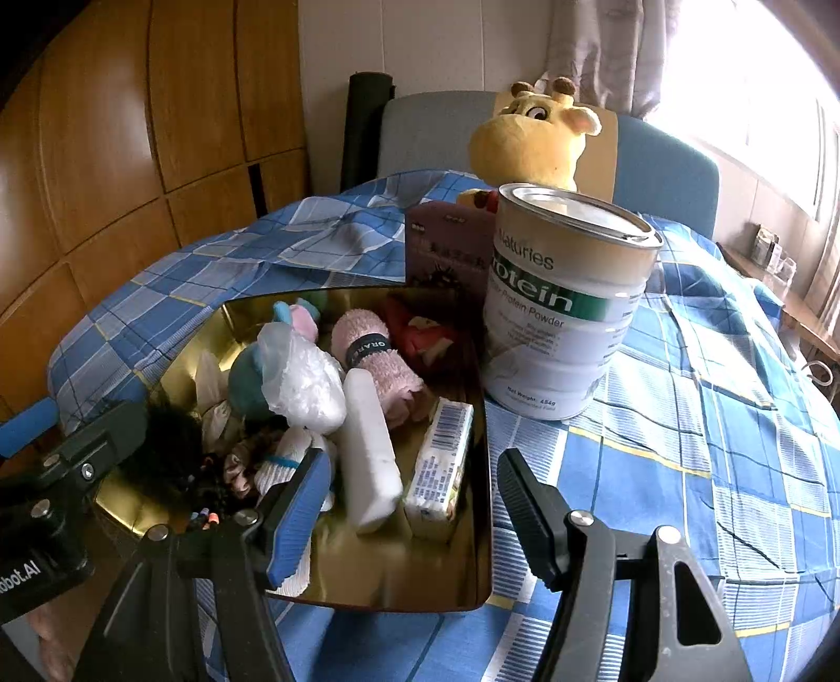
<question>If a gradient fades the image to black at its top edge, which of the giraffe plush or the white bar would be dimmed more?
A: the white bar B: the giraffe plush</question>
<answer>B</answer>
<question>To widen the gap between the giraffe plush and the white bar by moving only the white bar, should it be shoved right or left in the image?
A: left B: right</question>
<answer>A</answer>
